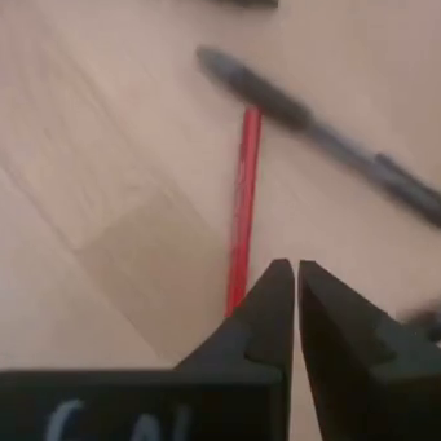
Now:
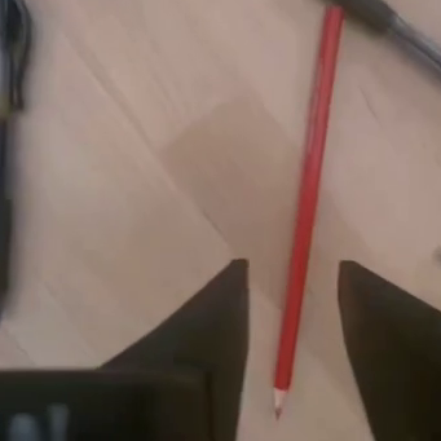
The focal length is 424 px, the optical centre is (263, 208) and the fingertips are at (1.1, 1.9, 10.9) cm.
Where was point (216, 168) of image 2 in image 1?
[138, 265]
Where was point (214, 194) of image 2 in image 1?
[135, 292]
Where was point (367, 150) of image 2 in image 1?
[293, 242]
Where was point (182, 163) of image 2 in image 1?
[101, 260]
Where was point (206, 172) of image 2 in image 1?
[126, 270]
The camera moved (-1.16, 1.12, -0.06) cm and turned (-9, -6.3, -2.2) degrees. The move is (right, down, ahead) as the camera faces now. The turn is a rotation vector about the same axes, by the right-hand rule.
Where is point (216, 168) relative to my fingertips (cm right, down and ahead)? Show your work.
Same point in image 1: (138, 265)
Lens distortion: small
With the camera's turn undone = (138, 265) rotated by (9, 6.3, 2.2) degrees = (187, 194)
Disparity in x = 187 - 216 = -29 px
Pixels from centre = 187 - 263 = -76 px
Depth = (focal length · move right - pixels from centre · move ahead) / disparity = (424 · (-1.16) - (-76) · (-0.06)) / (-29) = (-491.84 - 4.56) / (-29) = -496.4 / (-29) = 17.1 cm
Right of the camera = (x - centre x) · depth / focal length = (216 - 263) · 17.1 / 424 = -1.9 cm
Down from the camera = (y - centre y) · depth / focal length = (168 - 208) · 17.1 / 424 = -1.6 cm
From the fingertips = (right, down, depth) - fingertips = (-1.9, -1.6, 17.1) - (1.1, 1.9, 10.9) = (-3.0, -3.5, 6.2) cm
Would closing now pinch that exact spot? no
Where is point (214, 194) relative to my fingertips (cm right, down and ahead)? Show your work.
Same point in image 1: (135, 292)
Lens distortion: small
With the camera's turn undone = (135, 292) rotated by (9, 6.3, 2.2) degrees = (185, 219)
Disparity in x = 185 - 214 = -29 px
Pixels from centre = 185 - 263 = -78 px
Depth = (focal length · move right - pixels from centre · move ahead) / disparity = (424 · (-1.16) - (-78) · (-0.06)) / (-29) = (-491.84 - 4.68) / (-29) = -496.52 / (-29) = 17.1 cm
Right of the camera = (x - centre x) · depth / focal length = (214 - 263) · 17.1 / 424 = -2.0 cm
Down from the camera = (y - centre y) · depth / focal length = (194 - 208) · 17.1 / 424 = -0.6 cm
From the fingertips = (right, down, depth) - fingertips = (-2.0, -0.6, 17.1) - (1.1, 1.9, 10.9) = (-3.1, -2.5, 6.2) cm
Would closing now pinch that exact spot? no
